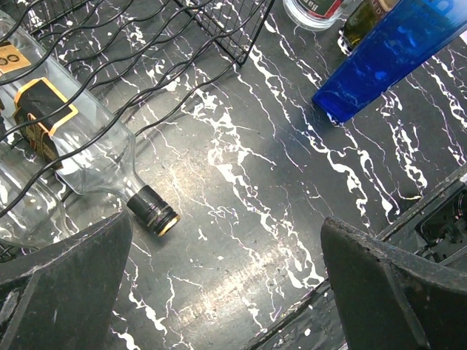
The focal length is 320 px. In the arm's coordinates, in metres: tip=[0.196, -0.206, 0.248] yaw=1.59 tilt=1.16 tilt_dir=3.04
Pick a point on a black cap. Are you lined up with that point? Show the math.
Black cap: at (152, 210)
Going straight down, the gripper lands at: (172, 247)
Offset right in the picture ≈ -0.026 m
Offset up in the picture ≈ 0.031 m
Picture right, in the arm's axes = (cos(yaw), sin(yaw)) = (cos(1.59), sin(1.59)) = (-0.019, 1.000)
Picture up, in the arm's axes = (-sin(yaw), cos(yaw)) = (-1.000, -0.019)
Move = offset right × picture right + offset up × picture up = -0.026 × (-0.019, 1.000) + 0.031 × (-1.000, -0.019) = (-0.031, -0.027) m
New position = tip + move = (0.196, -0.206) + (-0.031, -0.027) = (0.165, -0.233) m
Length of the move = √((-0.031)² + (-0.027)²) = 0.041 m
Lined up (within 0.02 m)? 0.041 ≥ 0.02, so no
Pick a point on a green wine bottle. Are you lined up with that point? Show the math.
Green wine bottle: at (368, 16)
Going straight down, the gripper lands at: (172, 247)
Offset right in the picture ≈ 0.258 m
Offset up in the picture ≈ 0.324 m
Picture right, in the arm's axes = (cos(yaw), sin(yaw)) = (cos(1.59), sin(1.59)) = (-0.019, 1.000)
Picture up, in the arm's axes = (-sin(yaw), cos(yaw)) = (-1.000, -0.019)
Move = offset right × picture right + offset up × picture up = 0.258 × (-0.019, 1.000) + 0.324 × (-1.000, -0.019) = (-0.329, 0.252) m
New position = tip + move = (0.196, -0.206) + (-0.329, 0.252) = (-0.133, 0.046) m
Length of the move = √((-0.329)² + 0.252²) = 0.414 m
Lined up (within 0.02 m)? 0.414 ≥ 0.02, so no
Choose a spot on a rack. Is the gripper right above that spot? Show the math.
Rack: at (61, 21)
Going straight down, the gripper lands at: (172, 247)
Offset right in the picture ≈ -0.152 m
Offset up in the picture ≈ 0.274 m
Picture right, in the arm's axes = (cos(yaw), sin(yaw)) = (cos(1.59), sin(1.59)) = (-0.019, 1.000)
Picture up, in the arm's axes = (-sin(yaw), cos(yaw)) = (-1.000, -0.019)
Move = offset right × picture right + offset up × picture up = -0.152 × (-0.019, 1.000) + 0.274 × (-1.000, -0.019) = (-0.271, -0.157) m
New position = tip + move = (0.196, -0.206) + (-0.271, -0.157) = (-0.075, -0.363) m
Length of the move = √((-0.271)² + (-0.157)²) = 0.313 m
Lined up (within 0.02 m)? 0.313 ≥ 0.02, so no
